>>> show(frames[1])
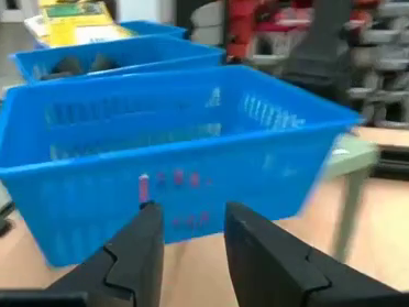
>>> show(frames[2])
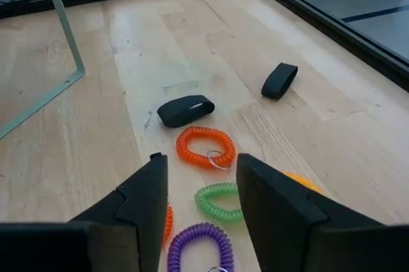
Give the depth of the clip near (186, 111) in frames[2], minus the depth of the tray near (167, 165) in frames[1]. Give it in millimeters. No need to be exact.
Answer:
148mm
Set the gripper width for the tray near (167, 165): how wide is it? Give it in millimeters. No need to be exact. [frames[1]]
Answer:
approx. 144mm
